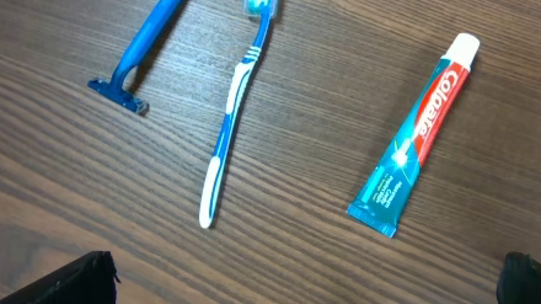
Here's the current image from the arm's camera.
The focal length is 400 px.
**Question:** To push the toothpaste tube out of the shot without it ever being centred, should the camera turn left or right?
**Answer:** left

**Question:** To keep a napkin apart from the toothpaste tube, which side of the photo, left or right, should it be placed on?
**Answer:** left

